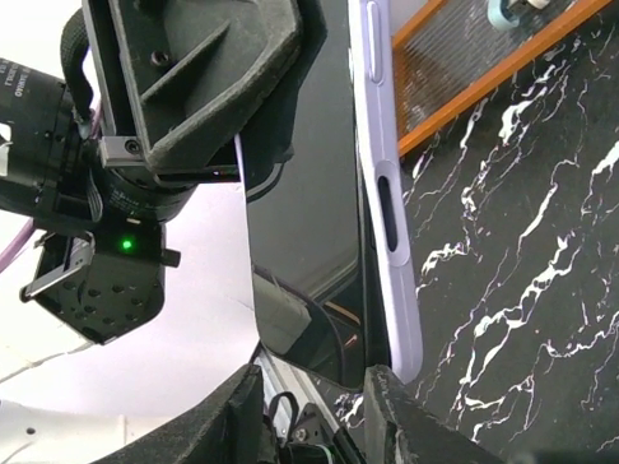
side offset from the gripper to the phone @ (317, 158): right: 0.1in
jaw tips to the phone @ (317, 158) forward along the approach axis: 1.9in
